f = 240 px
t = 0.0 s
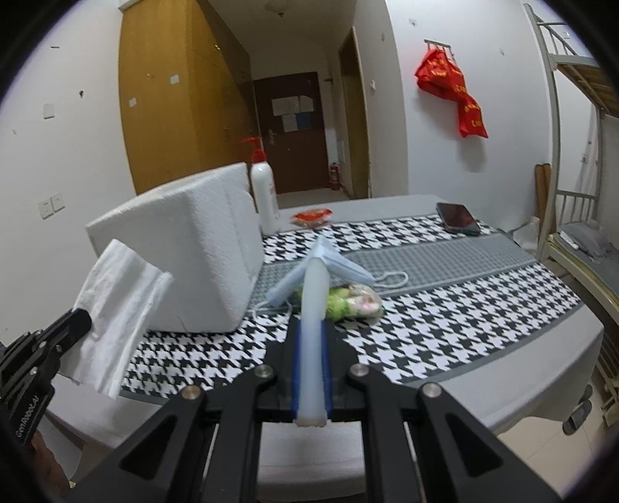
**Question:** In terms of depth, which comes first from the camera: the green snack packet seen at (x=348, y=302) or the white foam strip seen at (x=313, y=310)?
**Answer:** That's the white foam strip.

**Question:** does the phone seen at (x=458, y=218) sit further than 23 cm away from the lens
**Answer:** Yes.

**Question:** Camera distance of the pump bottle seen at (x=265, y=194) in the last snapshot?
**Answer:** Depth: 43.2 cm.

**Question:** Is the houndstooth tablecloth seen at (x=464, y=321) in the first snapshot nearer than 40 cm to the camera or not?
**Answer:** Yes.

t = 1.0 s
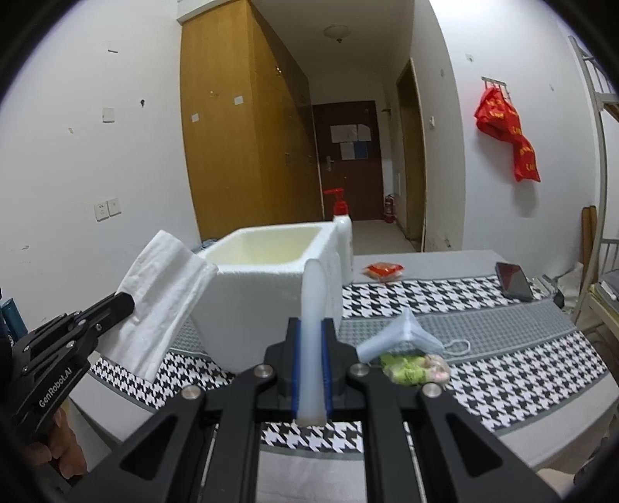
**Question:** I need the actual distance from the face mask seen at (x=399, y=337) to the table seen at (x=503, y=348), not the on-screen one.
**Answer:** Approximately 19.3 cm.

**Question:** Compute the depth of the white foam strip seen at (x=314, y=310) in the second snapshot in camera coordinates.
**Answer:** Approximately 12.2 cm.

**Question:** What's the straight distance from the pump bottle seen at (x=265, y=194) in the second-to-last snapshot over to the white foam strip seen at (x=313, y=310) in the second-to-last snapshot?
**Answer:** roughly 35.7 cm

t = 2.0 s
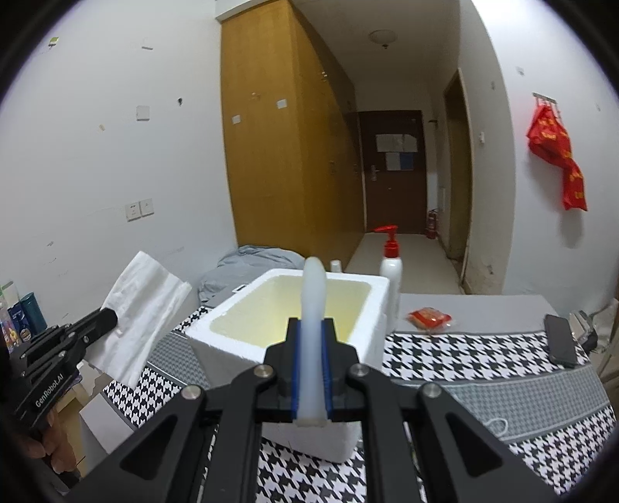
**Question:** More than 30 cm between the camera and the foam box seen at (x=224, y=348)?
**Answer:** No.

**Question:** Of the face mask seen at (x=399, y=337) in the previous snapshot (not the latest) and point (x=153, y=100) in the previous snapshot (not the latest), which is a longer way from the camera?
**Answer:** I'd go with point (x=153, y=100) in the previous snapshot (not the latest).

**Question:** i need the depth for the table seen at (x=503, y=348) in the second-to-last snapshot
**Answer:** Depth: 25.0 cm.

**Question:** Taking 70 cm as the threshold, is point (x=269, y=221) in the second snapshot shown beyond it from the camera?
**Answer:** Yes.

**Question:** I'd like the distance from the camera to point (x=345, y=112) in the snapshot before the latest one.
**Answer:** I'd say 324.1 cm.

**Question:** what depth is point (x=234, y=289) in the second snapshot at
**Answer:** About 22.7 cm from the camera.

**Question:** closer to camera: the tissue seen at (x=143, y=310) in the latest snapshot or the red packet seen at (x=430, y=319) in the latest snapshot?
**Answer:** the tissue

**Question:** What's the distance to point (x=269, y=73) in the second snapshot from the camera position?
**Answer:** Around 146.0 cm.

